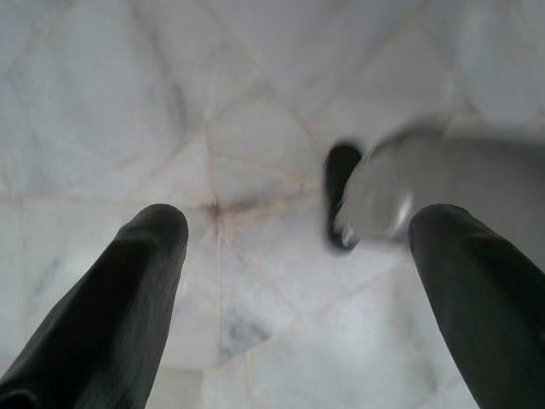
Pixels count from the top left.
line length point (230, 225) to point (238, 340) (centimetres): 21.0
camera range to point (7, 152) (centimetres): 59.7
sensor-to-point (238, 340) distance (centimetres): 61.8
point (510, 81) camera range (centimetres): 57.0
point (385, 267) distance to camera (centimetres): 60.0
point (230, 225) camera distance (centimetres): 59.6
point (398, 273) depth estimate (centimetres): 60.1
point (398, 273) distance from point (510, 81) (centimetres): 37.2
